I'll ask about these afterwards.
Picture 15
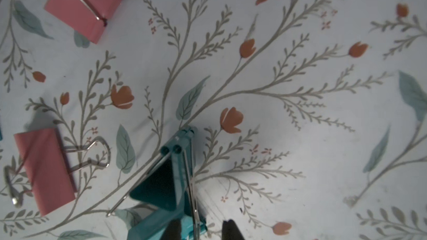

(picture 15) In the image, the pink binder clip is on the left.
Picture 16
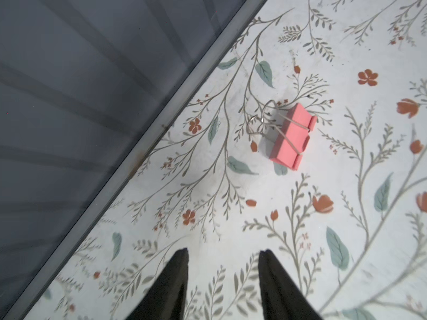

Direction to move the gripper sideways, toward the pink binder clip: right.
